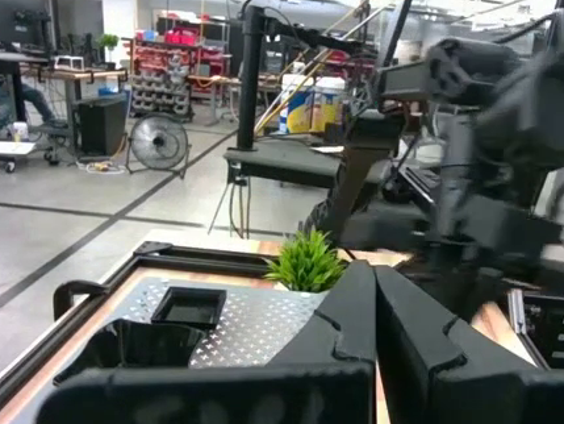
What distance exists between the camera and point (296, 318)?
0.515m

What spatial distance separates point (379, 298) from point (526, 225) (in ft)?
0.794

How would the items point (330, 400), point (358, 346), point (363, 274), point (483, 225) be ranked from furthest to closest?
point (483, 225)
point (363, 274)
point (358, 346)
point (330, 400)

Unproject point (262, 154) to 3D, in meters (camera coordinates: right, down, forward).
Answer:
(-0.046, -0.146, 1.101)

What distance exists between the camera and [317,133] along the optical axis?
50.74 inches

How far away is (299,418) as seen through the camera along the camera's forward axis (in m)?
0.037

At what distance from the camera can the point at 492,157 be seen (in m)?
0.280

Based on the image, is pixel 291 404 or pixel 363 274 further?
pixel 363 274

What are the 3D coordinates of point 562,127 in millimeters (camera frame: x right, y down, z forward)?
(173, -52, 241)

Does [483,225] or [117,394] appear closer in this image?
[117,394]

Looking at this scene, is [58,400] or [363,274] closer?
[58,400]

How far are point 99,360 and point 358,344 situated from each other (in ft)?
1.468

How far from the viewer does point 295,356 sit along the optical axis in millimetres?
62

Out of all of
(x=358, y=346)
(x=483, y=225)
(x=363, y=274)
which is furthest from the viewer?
(x=483, y=225)

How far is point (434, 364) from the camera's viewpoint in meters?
0.059

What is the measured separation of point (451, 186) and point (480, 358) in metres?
0.262

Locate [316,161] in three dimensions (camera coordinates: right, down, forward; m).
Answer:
(0.089, -0.127, 1.072)

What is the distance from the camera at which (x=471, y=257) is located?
287 mm

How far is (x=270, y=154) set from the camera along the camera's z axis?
1.107m

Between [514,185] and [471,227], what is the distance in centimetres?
4.1

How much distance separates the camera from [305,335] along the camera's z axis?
69 mm
